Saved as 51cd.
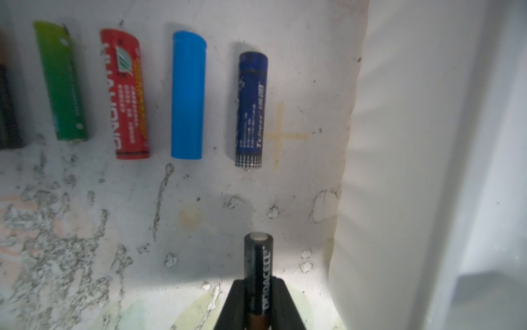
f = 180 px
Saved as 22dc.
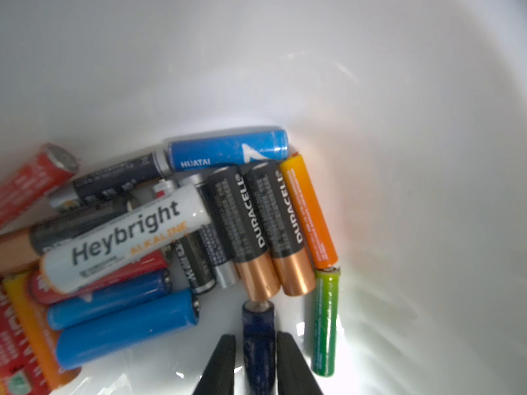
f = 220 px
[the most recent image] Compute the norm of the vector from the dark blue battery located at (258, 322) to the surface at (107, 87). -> 9.8 centimetres
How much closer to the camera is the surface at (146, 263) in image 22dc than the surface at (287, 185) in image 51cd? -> 2.5 centimetres
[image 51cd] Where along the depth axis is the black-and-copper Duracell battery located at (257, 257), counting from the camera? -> 7.8 centimetres
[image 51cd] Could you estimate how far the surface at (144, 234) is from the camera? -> 9.8 centimetres
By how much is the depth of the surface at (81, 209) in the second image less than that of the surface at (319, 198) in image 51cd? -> 3.1 centimetres
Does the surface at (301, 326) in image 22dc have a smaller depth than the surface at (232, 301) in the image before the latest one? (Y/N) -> N
